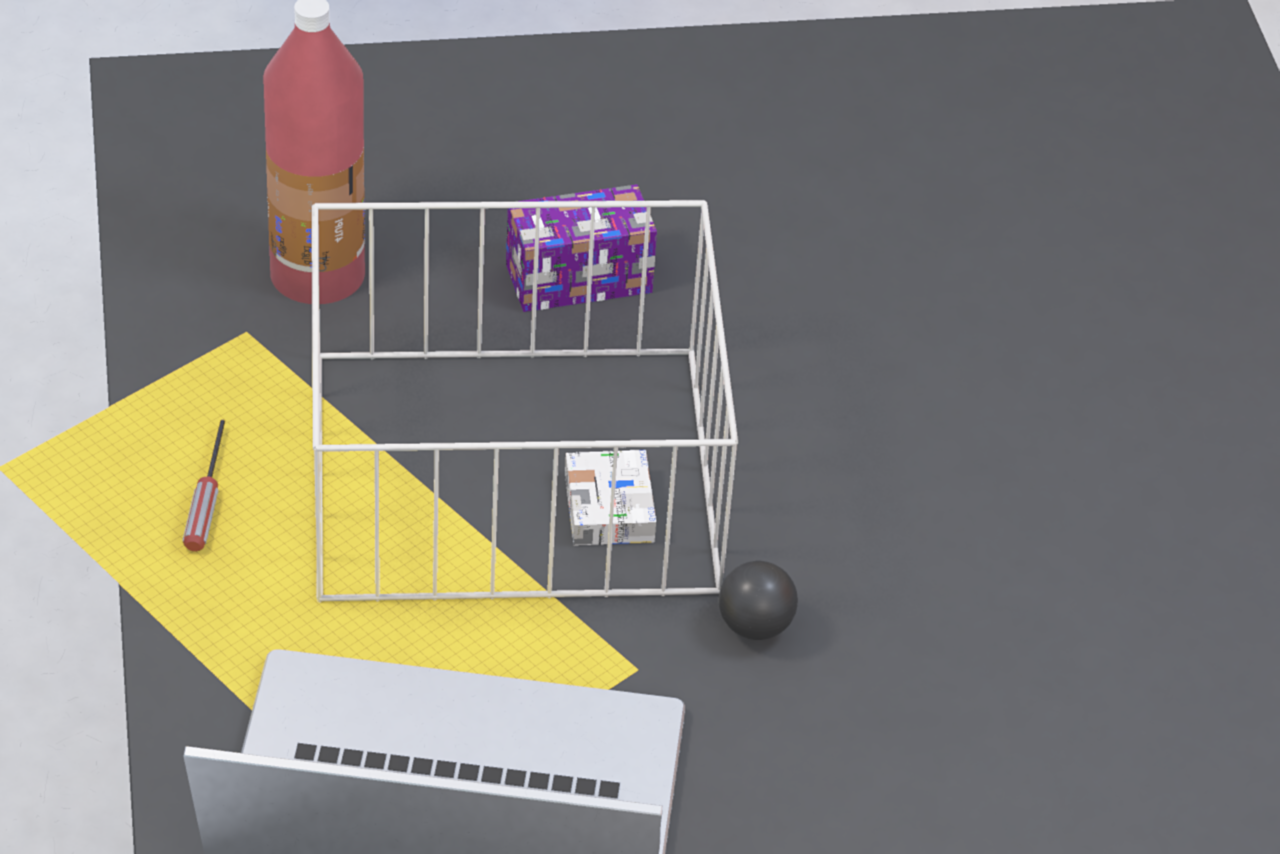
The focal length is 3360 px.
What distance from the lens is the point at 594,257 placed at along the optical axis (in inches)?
121.40

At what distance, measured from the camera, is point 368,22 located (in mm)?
4451

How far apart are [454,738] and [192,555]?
0.308 m

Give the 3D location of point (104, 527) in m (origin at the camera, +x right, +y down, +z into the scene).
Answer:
(-0.461, 0.086, 2.888)

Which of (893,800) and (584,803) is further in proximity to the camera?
(893,800)

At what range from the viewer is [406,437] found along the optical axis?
298.5 cm

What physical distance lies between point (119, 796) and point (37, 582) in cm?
32.2

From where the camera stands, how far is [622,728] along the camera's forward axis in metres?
2.743

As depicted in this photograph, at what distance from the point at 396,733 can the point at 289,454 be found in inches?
13.54

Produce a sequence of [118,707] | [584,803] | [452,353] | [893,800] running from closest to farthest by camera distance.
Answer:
[584,803] → [893,800] → [452,353] → [118,707]

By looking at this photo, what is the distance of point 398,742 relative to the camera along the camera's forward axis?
107.08 inches

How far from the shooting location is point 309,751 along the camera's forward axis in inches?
106.58

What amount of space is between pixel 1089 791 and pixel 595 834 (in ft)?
1.590

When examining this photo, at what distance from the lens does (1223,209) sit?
3.265 meters

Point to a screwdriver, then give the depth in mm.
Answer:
(203, 503), 2887 mm

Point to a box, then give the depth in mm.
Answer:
[573,249], 3069 mm

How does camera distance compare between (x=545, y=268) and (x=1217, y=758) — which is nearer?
(x=1217, y=758)

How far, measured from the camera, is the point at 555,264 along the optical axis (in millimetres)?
3076

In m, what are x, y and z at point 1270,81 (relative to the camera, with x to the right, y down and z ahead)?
(0.641, -0.351, 3.410)
